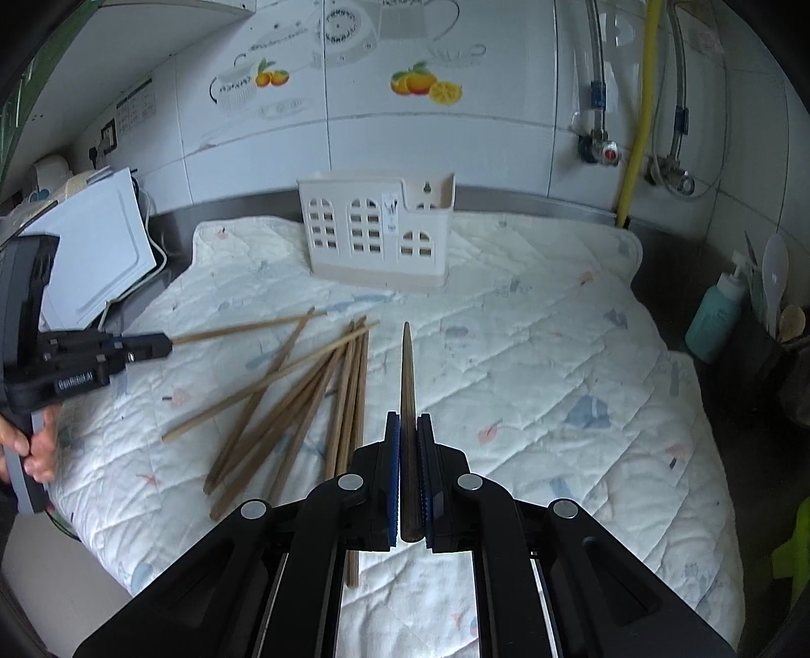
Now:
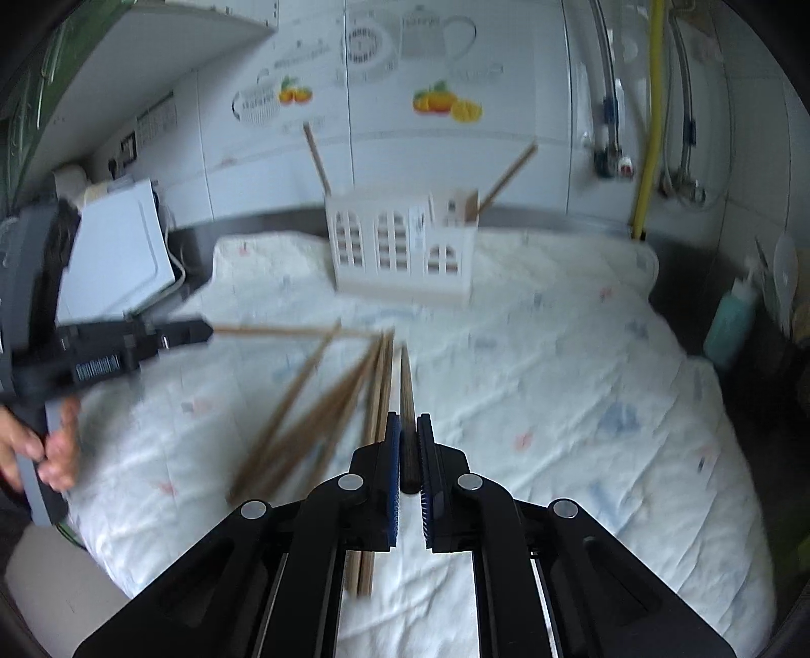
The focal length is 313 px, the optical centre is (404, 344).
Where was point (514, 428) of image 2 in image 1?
[479, 419]
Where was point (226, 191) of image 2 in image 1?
[204, 176]
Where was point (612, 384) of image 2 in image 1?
[584, 376]
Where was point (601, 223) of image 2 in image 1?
[583, 208]
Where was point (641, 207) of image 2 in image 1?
[626, 193]
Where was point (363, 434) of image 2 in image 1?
[330, 423]
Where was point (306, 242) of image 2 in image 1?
[282, 224]
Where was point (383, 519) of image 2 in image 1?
on the gripper
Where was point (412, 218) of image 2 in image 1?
[385, 203]
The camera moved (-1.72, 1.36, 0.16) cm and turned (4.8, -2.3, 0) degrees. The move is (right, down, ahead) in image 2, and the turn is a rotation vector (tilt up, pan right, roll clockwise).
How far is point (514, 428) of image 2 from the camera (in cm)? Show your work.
Match in image 1: (479, 419)
Lens distortion: too large to triangulate
Depth by eye ≈ 22.8 cm
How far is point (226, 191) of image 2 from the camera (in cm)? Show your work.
Match in image 1: (204, 176)
Lens distortion: too large to triangulate
Depth by eye ≈ 48.7 cm
